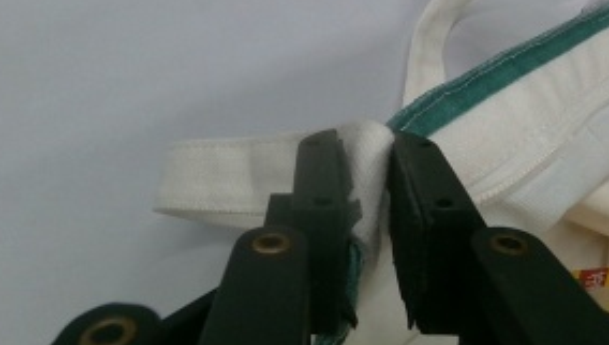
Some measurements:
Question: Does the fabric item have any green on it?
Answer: Yes, there is a dark green band along the pale fabric.

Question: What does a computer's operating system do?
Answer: It manages the computer's hardware and lets other programs run on it.

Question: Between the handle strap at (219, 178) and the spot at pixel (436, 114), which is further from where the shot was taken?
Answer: the handle strap at (219, 178)

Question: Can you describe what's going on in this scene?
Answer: A black two-fingered gripper is closed around part of a pale fabric item with a dark green band. The fabric has white straps and lies on a plain, light grey surface. A small patch of red and yellow shows at the right edge.

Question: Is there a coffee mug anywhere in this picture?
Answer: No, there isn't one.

